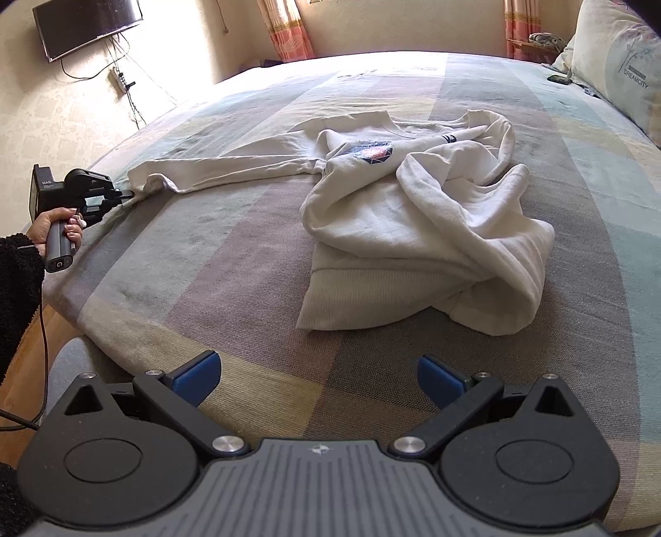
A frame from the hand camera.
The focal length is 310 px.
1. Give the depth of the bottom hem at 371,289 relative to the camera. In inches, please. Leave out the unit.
8
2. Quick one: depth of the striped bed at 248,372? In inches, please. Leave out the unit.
9
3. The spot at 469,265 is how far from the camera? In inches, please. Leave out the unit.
7
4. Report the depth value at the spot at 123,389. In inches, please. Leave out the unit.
3
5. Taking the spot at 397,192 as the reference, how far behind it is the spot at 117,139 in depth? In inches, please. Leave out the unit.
48
